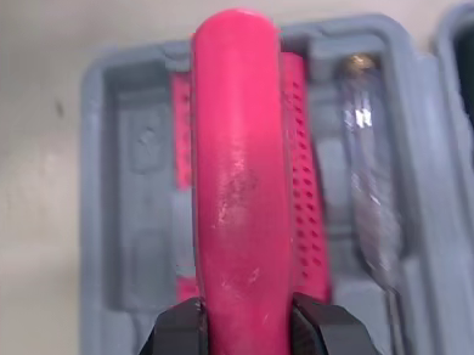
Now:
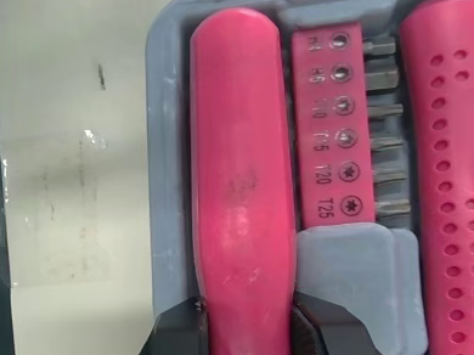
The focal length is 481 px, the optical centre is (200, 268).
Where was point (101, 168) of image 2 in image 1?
[54, 164]
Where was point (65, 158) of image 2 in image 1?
[30, 159]
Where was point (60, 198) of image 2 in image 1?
[25, 185]
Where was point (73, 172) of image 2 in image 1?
[35, 168]
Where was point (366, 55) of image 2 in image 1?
hidden
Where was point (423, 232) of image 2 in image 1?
hidden
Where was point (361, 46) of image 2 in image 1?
hidden
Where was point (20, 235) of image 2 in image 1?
out of view
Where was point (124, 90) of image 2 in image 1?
[72, 115]
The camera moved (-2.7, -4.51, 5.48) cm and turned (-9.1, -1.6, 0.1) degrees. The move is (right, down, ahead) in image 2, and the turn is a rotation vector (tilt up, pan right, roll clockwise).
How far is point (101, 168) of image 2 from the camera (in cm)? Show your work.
Match in image 1: (54, 164)
Lens distortion: small
Corrected for the turn = (54, 164) rotated by (9.1, 1.6, -0.1) degrees = (62, 82)
Disparity in y = 82 − 168 = -86 px
Pixels from centre = 82 − 268 = -186 px
Depth = (focal length × move down − pixels from centre × move ahead) / disparity = (481 × (-4.51) − (-186) × 5.48) / (-86) = (-2169.31 − (-1019.28)) / (-86) = -1150.03 / (-86) = 13.4 cm
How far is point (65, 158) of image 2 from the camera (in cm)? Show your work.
Match in image 1: (30, 159)
Lens distortion: small
Corrected for the turn = (30, 159) rotated by (9.1, 1.6, -0.1) degrees = (37, 77)
Disparity in y = 77 − 158 = -81 px
Pixels from centre = 77 − 268 = -191 px
Depth = (focal length × move down − pixels from centre × move ahead) / disparity = (481 × (-4.51) − (-191) × 5.48) / (-81) = (-2169.31 − (-1046.68)) / (-81) = -1122.63 / (-81) = 13.9 cm
